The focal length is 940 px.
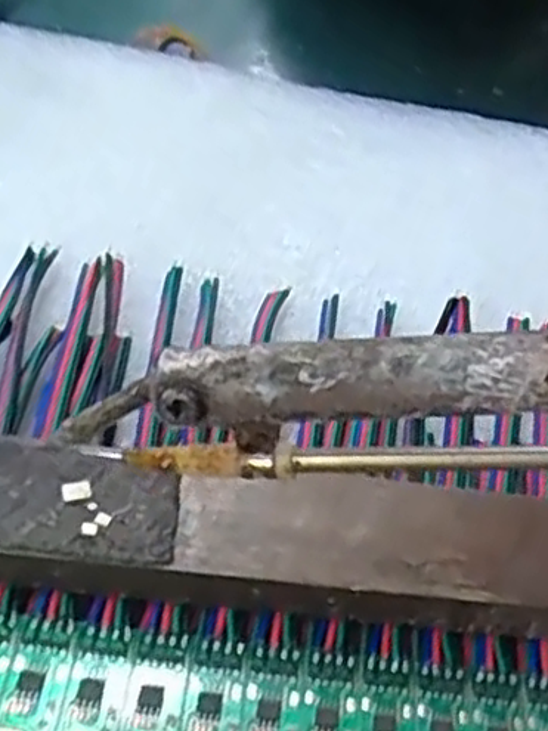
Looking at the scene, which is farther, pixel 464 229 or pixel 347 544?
pixel 464 229

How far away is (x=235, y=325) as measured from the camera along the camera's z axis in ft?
0.820

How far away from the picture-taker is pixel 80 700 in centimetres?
19.0

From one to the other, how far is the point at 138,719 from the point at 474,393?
100mm

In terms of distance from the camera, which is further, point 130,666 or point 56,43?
point 56,43

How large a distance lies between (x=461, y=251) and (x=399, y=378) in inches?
5.23

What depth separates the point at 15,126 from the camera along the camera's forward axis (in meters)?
0.276

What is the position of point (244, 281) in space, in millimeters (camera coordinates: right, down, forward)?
(-8, -23, 259)

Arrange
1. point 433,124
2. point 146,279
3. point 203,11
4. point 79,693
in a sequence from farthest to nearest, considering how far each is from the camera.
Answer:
point 203,11 > point 433,124 > point 146,279 > point 79,693

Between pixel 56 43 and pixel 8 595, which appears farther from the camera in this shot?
pixel 56 43

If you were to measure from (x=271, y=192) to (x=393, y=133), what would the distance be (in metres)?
0.044

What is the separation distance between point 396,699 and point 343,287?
11.2 cm

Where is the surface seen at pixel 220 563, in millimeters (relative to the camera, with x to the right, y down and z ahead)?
(-11, 41, 194)

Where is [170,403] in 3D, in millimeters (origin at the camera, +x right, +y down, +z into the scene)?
(-16, 6, 151)

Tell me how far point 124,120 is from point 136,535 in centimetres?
13.6

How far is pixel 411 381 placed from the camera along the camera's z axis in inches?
5.67

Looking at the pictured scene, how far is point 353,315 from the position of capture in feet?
0.837

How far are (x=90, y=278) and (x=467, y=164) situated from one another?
118 millimetres

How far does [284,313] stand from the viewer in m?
0.254

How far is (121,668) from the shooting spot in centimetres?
19.6

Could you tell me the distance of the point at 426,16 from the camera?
0.319 meters

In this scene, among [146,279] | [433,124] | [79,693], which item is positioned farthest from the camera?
[433,124]

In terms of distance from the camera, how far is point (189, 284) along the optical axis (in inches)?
10.07
